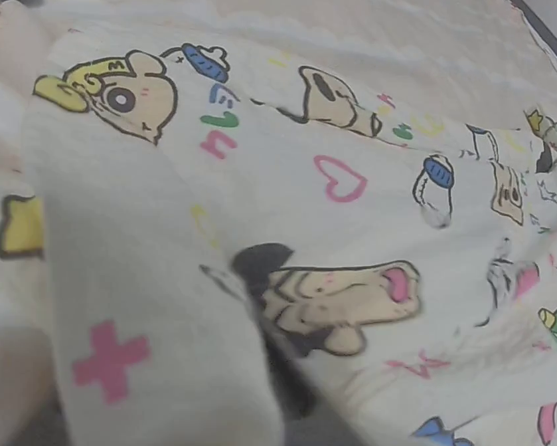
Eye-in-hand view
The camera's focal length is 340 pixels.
> Tell me the distance between the camera and the spot at pixel (x=72, y=35).
The camera's distance to the spot at pixel (x=72, y=35) comes out to 3.4 in.
> Tell me the distance between the camera and the spot at pixel (x=3, y=84).
The camera's distance to the spot at pixel (x=3, y=84) comes out to 3.1 in.
> Tell me the distance between the camera and the spot at pixel (x=0, y=4).
The camera's distance to the spot at pixel (x=0, y=4) comes out to 3.4 in.
> Tell me the distance between the camera and the spot at pixel (x=390, y=102).
The camera's distance to the spot at pixel (x=390, y=102) comes out to 6.6 in.
